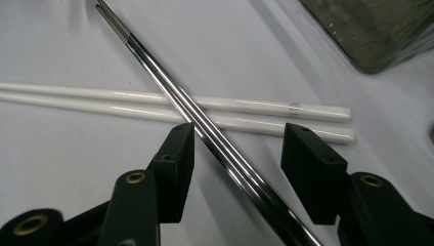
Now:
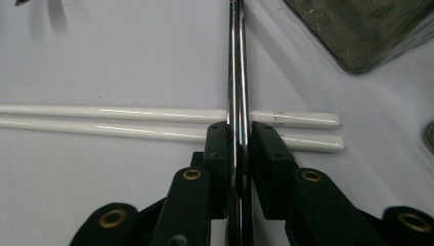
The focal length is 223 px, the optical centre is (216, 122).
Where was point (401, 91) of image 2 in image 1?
[411, 91]
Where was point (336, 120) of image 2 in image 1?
[347, 114]
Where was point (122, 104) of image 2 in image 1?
[149, 90]
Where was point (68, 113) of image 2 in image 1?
[100, 96]
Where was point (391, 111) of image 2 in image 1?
[400, 109]
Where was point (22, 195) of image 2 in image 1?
[58, 166]
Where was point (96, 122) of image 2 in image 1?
[126, 105]
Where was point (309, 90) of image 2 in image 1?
[323, 86]
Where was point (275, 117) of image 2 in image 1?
[291, 108]
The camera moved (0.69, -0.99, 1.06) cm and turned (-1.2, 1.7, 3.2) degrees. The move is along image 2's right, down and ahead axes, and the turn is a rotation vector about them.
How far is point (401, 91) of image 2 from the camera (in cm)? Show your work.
Match in image 1: (411, 91)
Lens distortion: small
Corrected for the turn = (411, 91) rotated by (1.2, -1.7, -3.2) degrees = (398, 77)
Parallax in y = 77 - 91 = -14 px
Pixels from centre = 77 - 122 = -45 px
Depth = (focal length * move down - pixels from centre * move ahead) / parallax = (223 * (-0.99) - (-45) * 1.06) / (-14) = (-220.77 - (-47.7)) / (-14) = -173.07 / (-14) = 12.4 cm
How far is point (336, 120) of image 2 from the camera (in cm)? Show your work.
Match in image 1: (347, 114)
Lens distortion: small
Corrected for the turn = (347, 114) rotated by (1.2, -1.7, -3.2) degrees = (338, 102)
Parallax in y = 102 - 120 = -18 px
Pixels from centre = 102 - 122 = -20 px
Depth = (focal length * move down - pixels from centre * move ahead) / parallax = (223 * (-0.99) - (-20) * 1.06) / (-18) = (-220.77 - (-21.2)) / (-18) = -199.57 / (-18) = 11.1 cm
